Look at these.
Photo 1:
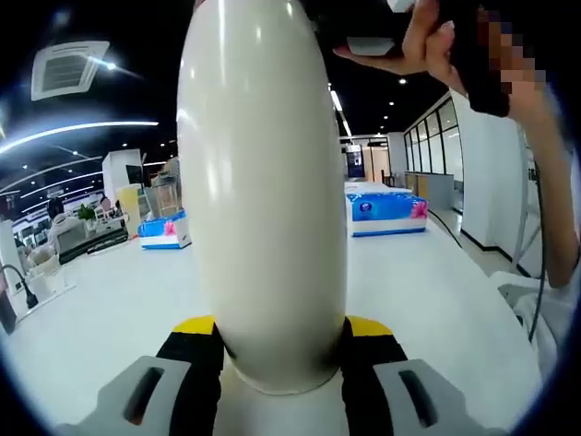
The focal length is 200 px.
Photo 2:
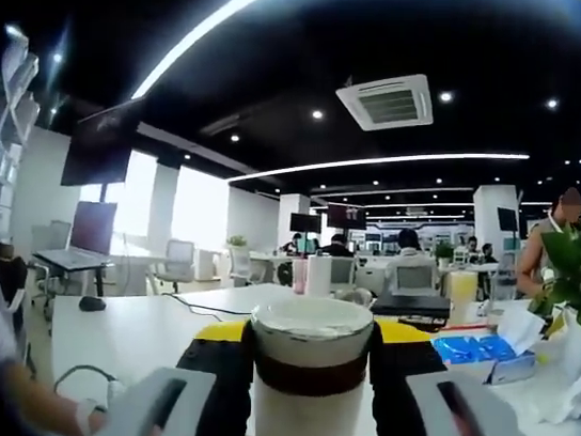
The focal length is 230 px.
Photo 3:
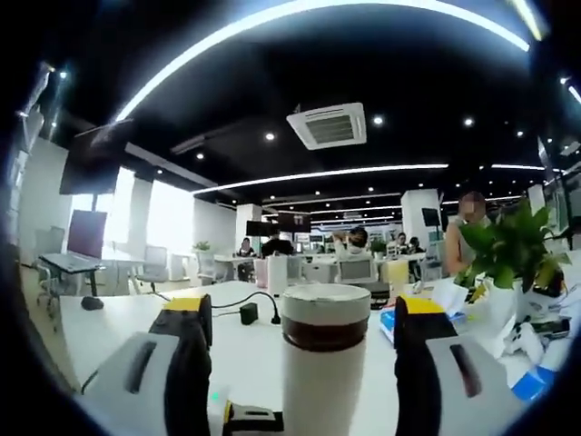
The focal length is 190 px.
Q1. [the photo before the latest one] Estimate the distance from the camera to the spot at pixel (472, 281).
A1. 0.520 m.

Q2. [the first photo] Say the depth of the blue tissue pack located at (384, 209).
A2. About 0.283 m from the camera.

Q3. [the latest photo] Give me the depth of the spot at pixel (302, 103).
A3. The depth is 2.430 m.

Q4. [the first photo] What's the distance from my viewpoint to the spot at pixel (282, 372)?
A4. Close to 0.070 m.

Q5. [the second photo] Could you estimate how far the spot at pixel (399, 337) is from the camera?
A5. 0.079 m or so.

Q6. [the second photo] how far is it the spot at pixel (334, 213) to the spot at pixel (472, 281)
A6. Straight line: 2.772 m.

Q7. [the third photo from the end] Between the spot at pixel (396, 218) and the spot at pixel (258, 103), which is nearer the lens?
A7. I'd say the spot at pixel (258, 103).

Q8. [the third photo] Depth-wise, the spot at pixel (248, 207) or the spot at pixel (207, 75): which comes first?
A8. That would be the spot at pixel (207, 75).

